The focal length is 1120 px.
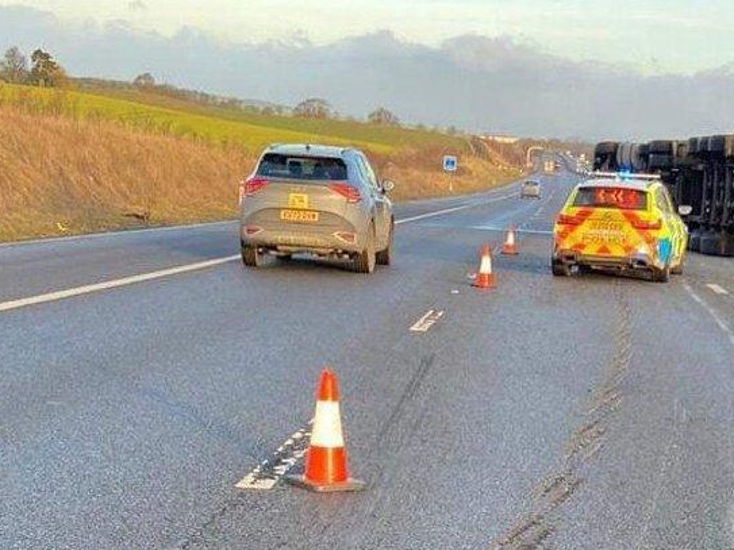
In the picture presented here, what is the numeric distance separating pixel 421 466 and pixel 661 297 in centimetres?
1013

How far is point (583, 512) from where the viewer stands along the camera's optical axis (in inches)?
210

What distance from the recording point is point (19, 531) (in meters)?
4.90

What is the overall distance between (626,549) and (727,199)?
72.2ft

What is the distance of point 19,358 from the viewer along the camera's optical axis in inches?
344

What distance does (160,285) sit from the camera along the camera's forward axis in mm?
13930

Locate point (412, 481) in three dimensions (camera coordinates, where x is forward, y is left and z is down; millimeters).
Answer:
(5786, -239, 1062)

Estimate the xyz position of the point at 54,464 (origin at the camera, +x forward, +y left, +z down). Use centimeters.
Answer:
(592, 159, 96)

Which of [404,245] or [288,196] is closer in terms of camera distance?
[288,196]

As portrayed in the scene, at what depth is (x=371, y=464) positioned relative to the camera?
20.1ft

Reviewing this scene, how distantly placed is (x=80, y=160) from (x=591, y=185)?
1809 cm

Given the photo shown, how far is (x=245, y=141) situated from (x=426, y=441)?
207 ft

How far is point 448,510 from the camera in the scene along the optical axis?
17.5 feet

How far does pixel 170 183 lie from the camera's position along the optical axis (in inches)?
1439

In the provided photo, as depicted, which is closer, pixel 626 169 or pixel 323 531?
pixel 323 531

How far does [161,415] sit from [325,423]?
1.77 metres

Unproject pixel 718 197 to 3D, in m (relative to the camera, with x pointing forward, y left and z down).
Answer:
(26.31, -8.46, -1.85)

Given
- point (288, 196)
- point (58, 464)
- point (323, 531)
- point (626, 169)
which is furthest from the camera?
point (626, 169)

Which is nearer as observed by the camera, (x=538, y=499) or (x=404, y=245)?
(x=538, y=499)

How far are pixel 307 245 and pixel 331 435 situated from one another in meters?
10.5

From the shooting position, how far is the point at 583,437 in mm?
6886

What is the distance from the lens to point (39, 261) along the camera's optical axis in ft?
54.0

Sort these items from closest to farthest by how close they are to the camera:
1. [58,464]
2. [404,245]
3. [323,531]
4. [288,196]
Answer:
[323,531]
[58,464]
[288,196]
[404,245]
